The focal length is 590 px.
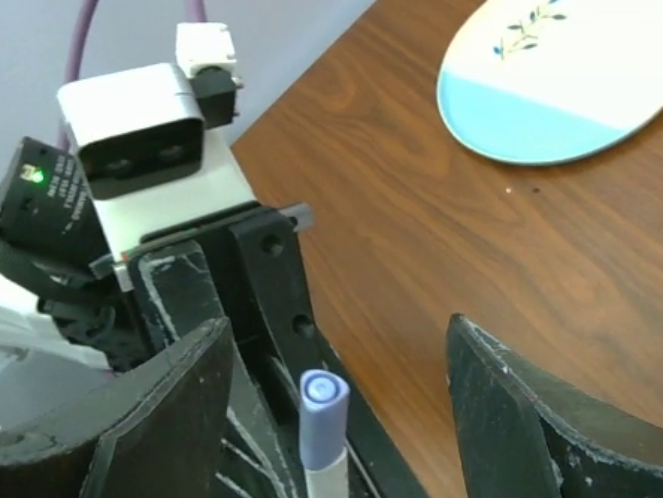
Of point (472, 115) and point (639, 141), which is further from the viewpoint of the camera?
point (472, 115)

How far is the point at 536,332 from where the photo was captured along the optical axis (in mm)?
408

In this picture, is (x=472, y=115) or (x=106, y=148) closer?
(x=106, y=148)

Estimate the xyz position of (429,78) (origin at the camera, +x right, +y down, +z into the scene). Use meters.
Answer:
(0.094, -0.164, 0.567)

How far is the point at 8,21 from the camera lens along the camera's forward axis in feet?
1.798

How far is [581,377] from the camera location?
380mm

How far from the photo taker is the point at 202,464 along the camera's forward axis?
11.5 centimetres

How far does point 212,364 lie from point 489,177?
0.400m

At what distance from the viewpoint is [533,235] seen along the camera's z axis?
44.0 cm

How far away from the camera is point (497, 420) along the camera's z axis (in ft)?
0.313

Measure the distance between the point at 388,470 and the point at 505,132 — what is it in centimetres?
28.2

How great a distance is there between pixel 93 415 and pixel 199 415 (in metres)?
0.032

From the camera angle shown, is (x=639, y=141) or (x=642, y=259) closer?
(x=642, y=259)

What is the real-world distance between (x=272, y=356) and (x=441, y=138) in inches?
14.24

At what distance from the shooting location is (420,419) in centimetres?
42.7

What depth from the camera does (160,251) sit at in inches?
8.19

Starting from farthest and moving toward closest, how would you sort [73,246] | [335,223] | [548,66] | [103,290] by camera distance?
[335,223] → [548,66] → [103,290] → [73,246]

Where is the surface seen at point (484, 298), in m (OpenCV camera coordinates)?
(0.115, 0.037, 0.440)

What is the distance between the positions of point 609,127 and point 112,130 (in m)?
0.378

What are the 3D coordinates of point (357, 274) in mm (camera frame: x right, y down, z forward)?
(23, 22, 514)

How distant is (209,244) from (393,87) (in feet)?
1.367

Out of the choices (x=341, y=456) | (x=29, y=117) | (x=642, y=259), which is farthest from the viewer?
(x=29, y=117)

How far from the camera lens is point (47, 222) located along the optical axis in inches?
10.74
